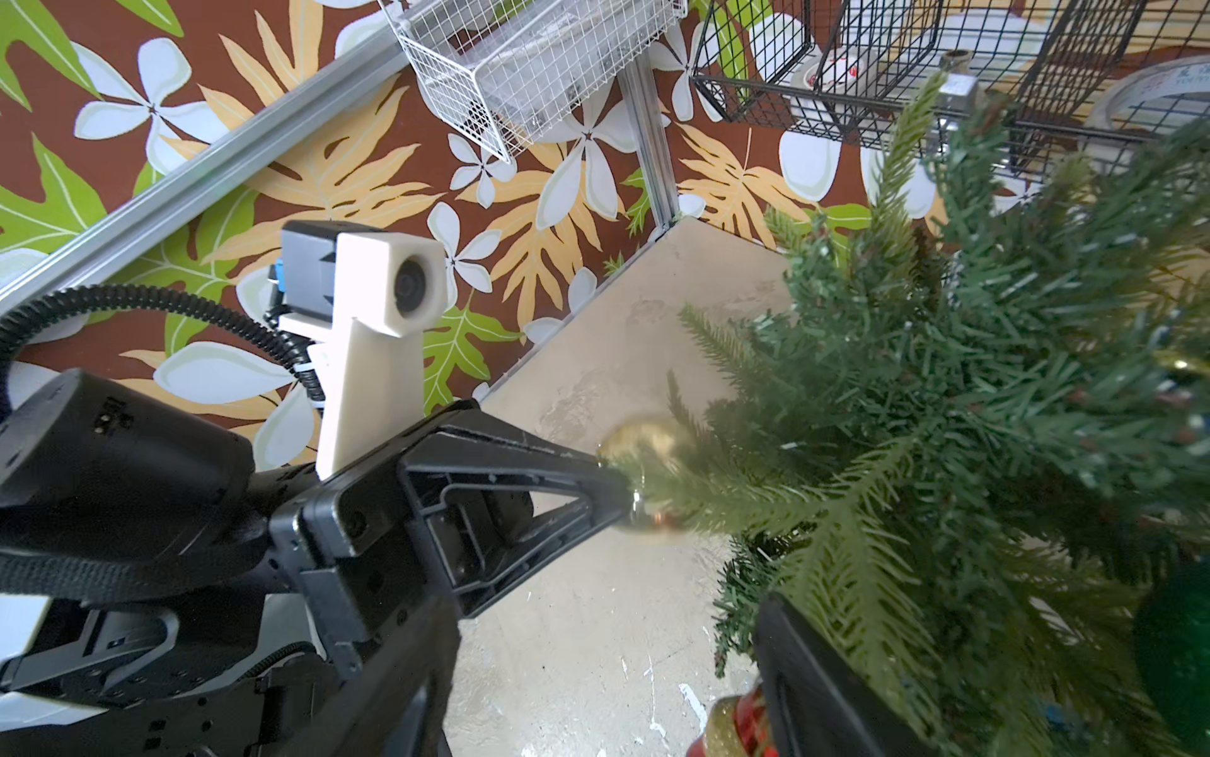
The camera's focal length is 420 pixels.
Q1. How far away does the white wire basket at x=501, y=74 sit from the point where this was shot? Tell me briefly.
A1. 0.384 meters or so.

